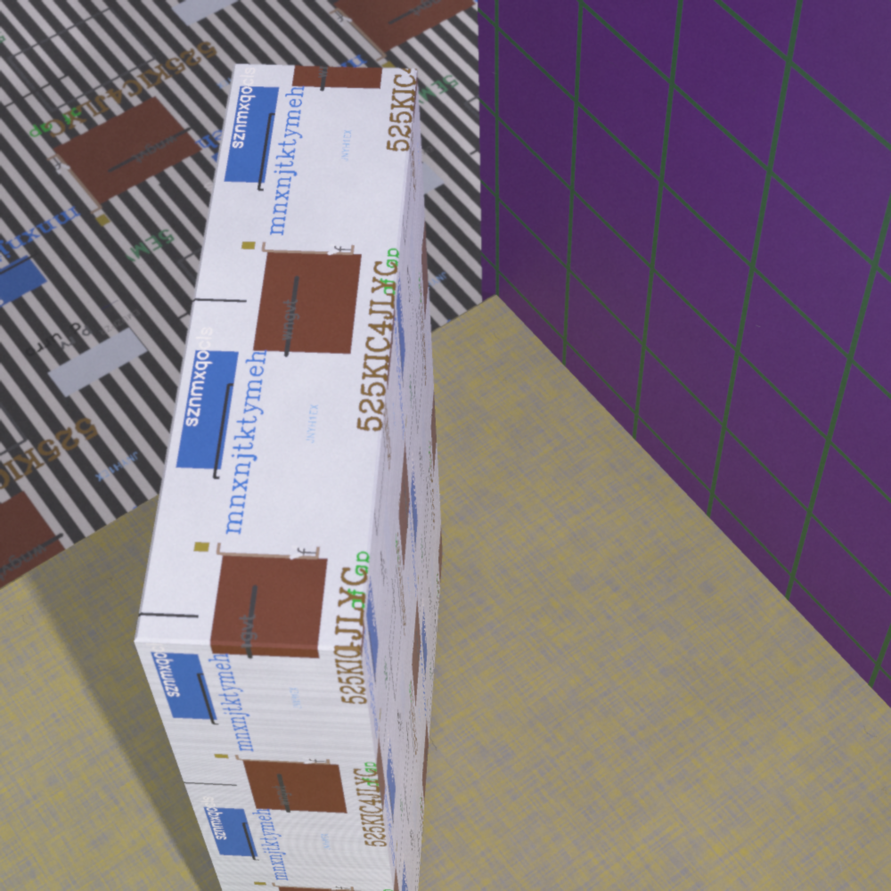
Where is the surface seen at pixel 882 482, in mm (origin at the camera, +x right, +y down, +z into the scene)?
(158, 13, 675)

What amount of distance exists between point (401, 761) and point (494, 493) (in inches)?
9.23

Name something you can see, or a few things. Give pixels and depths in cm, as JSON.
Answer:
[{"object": "box", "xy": [304, 493], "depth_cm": 48.2}]

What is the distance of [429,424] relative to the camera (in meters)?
0.69

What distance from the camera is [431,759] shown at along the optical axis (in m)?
0.76

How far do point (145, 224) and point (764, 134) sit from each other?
1501mm

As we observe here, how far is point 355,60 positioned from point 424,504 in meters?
1.58

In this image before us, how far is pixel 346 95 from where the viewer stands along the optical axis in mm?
560

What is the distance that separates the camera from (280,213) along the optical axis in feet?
1.75

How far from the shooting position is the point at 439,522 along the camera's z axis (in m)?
0.78

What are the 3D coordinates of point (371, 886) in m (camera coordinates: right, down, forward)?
(-0.024, 0.141, 0.594)

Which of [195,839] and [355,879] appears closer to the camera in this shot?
[355,879]

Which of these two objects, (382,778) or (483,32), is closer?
(382,778)

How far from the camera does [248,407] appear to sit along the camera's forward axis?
498 millimetres

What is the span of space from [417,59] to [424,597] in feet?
5.14

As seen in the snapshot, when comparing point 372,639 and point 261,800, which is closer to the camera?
point 372,639

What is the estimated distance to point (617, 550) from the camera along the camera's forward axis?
0.81 metres

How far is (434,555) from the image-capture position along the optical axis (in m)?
0.75
